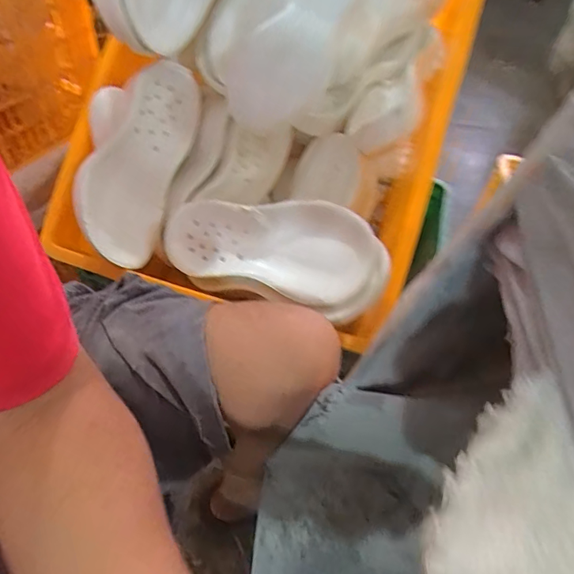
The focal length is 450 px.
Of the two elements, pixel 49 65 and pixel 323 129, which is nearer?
pixel 323 129

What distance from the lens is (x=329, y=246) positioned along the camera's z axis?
54.2 centimetres

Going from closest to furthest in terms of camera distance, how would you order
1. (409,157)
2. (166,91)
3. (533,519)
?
(533,519) → (166,91) → (409,157)

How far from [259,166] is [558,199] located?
593mm

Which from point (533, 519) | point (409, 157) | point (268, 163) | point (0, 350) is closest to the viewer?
point (533, 519)

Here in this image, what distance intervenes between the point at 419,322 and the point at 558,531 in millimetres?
198

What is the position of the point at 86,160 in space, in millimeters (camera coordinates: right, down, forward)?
(-260, -164, 577)

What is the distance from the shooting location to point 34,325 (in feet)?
0.805

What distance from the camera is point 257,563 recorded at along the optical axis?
0.531 meters

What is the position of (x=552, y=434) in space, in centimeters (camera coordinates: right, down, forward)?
(8.0, 4.5, 13.5)

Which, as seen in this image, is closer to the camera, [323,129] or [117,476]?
[117,476]

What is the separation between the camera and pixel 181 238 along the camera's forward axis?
0.613 metres

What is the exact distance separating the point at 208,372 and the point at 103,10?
17.34 inches

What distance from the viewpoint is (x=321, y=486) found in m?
0.577

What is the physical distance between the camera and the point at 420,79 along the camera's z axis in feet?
2.353

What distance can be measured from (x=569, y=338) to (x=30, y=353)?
255mm

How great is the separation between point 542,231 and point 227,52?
1.826 ft

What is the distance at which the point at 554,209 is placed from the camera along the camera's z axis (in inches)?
6.28

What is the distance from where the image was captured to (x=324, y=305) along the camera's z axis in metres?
0.517

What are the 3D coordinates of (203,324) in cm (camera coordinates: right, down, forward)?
(-7.6, 3.4, 40.6)

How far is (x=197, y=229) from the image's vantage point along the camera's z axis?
610mm

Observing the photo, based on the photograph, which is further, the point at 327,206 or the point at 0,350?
the point at 327,206

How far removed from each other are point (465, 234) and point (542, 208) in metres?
0.050
